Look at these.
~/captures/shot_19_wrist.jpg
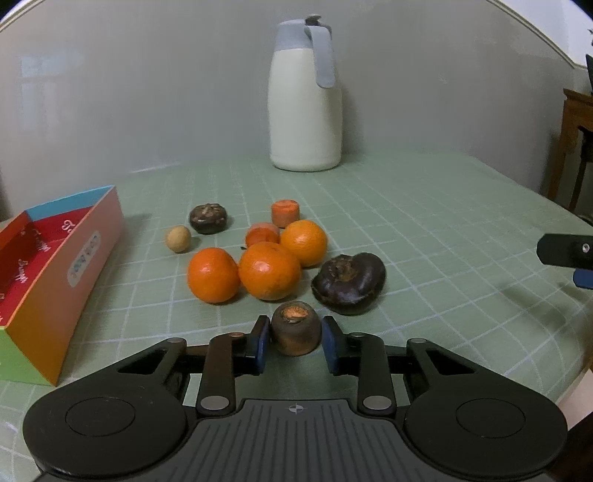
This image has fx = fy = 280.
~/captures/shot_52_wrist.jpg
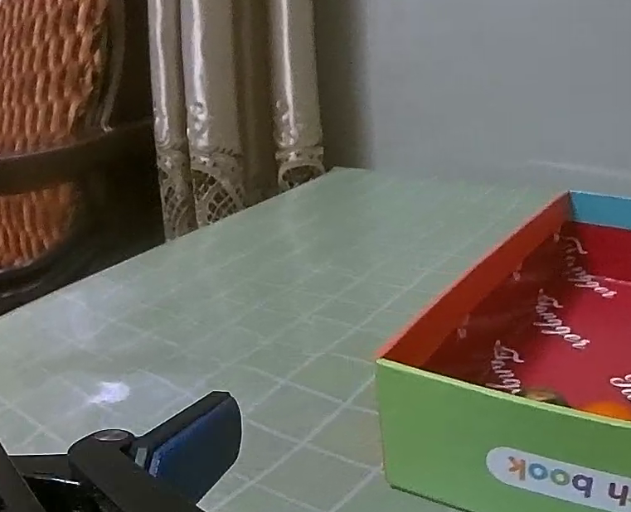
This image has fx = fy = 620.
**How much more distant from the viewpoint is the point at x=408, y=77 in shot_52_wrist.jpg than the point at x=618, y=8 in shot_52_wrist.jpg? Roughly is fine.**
Approx. 181 millimetres.

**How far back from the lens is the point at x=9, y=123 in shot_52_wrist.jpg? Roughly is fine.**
Approx. 1003 millimetres.

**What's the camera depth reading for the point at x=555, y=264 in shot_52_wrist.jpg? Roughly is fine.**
Approx. 367 millimetres.

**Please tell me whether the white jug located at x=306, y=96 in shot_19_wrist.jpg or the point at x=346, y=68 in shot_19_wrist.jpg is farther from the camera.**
The point at x=346, y=68 in shot_19_wrist.jpg.

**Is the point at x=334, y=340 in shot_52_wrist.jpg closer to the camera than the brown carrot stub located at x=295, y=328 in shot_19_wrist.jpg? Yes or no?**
No.

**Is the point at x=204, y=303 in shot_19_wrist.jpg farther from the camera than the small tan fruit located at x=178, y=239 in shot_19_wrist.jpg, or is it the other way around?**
The small tan fruit located at x=178, y=239 in shot_19_wrist.jpg.

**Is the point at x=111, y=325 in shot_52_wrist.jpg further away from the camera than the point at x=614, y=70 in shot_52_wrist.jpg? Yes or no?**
No.

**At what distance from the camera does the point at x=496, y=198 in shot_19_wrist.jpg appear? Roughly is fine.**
Approx. 376 millimetres.

